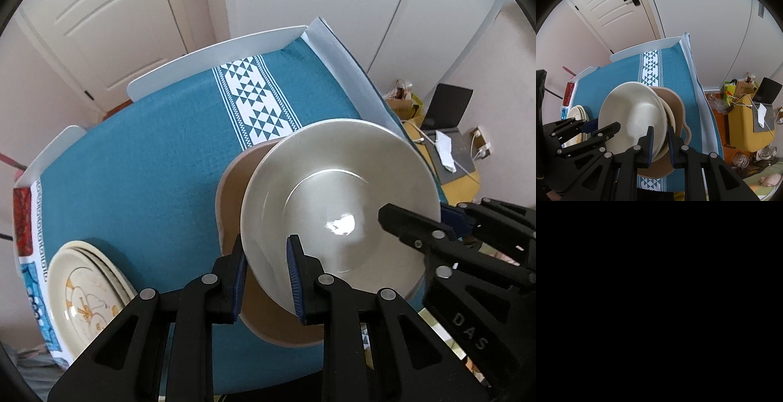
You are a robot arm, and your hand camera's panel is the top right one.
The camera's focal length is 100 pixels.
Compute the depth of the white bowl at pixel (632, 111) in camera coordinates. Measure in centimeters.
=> 17.1
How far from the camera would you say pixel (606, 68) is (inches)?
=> 12.0
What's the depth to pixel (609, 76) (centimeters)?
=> 28.8
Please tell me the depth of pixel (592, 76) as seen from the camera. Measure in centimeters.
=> 31.7
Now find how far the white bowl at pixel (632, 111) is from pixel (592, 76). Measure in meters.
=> 0.306
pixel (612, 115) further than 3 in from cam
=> Yep
